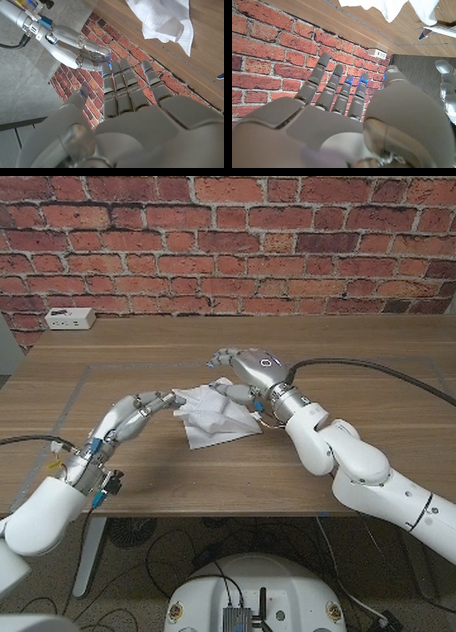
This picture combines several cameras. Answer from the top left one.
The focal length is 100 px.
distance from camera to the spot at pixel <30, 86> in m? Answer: 1.068 m.
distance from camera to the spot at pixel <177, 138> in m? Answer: 0.054 m.
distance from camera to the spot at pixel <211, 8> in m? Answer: 0.180 m.
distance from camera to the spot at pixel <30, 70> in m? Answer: 0.975 m.
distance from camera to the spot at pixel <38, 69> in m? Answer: 1.020 m.
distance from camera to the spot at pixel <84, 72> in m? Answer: 0.997 m.
